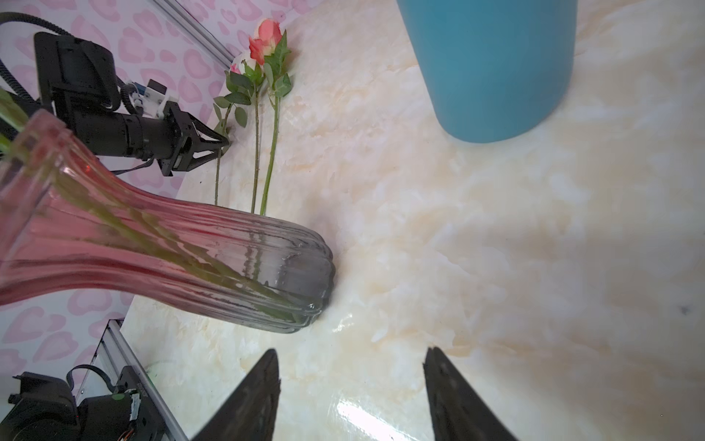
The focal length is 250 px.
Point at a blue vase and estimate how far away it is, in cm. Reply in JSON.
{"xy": [493, 49], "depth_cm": 13.8}
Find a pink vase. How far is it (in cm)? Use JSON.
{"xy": [238, 267], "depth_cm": 18.8}
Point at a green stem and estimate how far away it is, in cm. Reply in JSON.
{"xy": [268, 179], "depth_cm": 39.0}
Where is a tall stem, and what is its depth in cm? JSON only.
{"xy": [255, 88], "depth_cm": 50.1}
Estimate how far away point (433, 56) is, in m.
0.156
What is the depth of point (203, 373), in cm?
33.2
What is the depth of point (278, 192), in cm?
36.6
